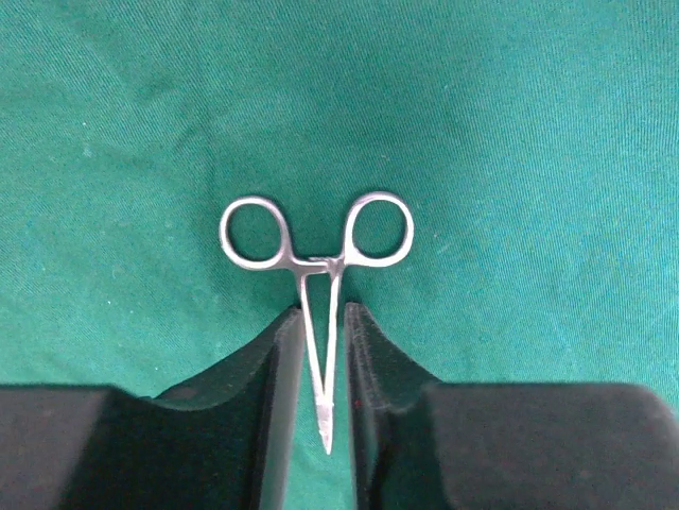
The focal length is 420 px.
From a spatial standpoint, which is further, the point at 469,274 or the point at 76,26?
the point at 469,274

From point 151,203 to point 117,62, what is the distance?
3.9 cm

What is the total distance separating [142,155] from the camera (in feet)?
0.39

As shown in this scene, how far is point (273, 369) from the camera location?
86 mm

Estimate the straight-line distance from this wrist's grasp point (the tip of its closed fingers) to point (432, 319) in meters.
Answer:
0.04

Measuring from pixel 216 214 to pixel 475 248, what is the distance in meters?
0.08

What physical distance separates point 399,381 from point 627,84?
10.1 cm

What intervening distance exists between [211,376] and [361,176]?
2.78 inches

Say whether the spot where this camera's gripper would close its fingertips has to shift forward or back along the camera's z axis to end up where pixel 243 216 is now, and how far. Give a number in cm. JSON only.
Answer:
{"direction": "back", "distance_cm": 2.0}

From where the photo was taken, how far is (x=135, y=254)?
0.445ft

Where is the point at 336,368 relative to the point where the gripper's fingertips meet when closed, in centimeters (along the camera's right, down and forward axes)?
(0.5, 2.4, 1.5)

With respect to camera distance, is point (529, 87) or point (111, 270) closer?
point (529, 87)

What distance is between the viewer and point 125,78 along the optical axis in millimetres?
108

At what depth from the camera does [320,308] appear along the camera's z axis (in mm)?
148

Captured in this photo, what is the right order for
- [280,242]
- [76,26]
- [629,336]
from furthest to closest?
[629,336], [280,242], [76,26]

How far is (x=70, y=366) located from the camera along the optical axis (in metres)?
0.16

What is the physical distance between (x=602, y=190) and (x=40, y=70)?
0.16m

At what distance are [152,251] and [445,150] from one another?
9.7cm

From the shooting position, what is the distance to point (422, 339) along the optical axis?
0.16 meters

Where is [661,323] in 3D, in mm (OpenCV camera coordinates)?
(118, 23, 153)

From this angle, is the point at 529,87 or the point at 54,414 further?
the point at 529,87

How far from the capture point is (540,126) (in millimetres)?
115

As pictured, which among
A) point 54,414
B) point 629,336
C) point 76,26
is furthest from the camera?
point 629,336

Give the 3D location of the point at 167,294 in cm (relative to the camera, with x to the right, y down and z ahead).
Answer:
(-6.2, 1.2, 14.5)

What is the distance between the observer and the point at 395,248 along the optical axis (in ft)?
0.45

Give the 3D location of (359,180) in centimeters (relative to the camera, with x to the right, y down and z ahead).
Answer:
(0.5, -2.4, 12.4)

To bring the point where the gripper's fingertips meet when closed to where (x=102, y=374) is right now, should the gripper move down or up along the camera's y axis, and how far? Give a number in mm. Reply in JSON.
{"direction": "down", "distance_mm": 27}
